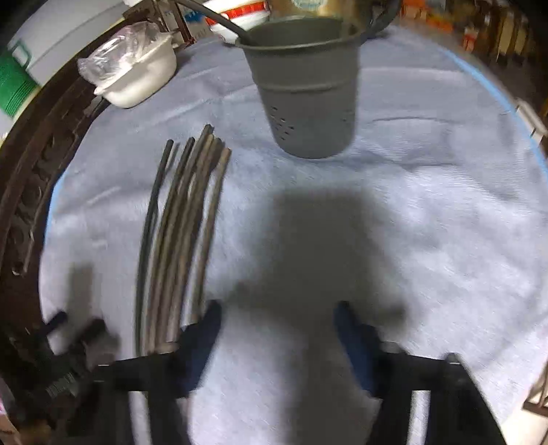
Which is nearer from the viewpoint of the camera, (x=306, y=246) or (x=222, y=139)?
(x=306, y=246)

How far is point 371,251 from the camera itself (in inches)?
5.42

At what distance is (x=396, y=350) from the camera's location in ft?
0.229

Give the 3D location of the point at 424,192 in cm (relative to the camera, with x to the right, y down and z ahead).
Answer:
(11.3, -2.6, 14.2)

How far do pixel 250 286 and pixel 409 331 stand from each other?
11.2cm

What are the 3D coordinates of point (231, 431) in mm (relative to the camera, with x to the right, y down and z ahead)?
(-31, 146, 105)

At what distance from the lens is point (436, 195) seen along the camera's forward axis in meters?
0.139

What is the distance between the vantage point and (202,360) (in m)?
0.080

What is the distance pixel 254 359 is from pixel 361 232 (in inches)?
4.39

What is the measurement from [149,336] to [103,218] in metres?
0.163

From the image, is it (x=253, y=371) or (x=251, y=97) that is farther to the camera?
(x=251, y=97)

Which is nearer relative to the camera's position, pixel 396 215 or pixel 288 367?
pixel 288 367

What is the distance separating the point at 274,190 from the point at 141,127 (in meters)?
0.263

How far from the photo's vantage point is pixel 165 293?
15.7 cm

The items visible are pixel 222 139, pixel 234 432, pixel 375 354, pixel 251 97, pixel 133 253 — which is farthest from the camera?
pixel 251 97

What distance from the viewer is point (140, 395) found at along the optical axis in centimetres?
12.6

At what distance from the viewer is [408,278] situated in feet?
0.410

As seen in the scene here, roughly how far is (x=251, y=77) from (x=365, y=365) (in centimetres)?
32.3

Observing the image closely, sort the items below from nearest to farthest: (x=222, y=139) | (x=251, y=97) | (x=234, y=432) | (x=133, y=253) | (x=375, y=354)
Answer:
(x=375, y=354) → (x=234, y=432) → (x=133, y=253) → (x=222, y=139) → (x=251, y=97)

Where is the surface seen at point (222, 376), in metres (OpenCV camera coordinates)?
(-0.037, 0.105, 0.125)

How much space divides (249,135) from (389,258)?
0.533 ft

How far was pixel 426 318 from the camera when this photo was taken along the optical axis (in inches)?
4.38

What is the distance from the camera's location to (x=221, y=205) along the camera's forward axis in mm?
177
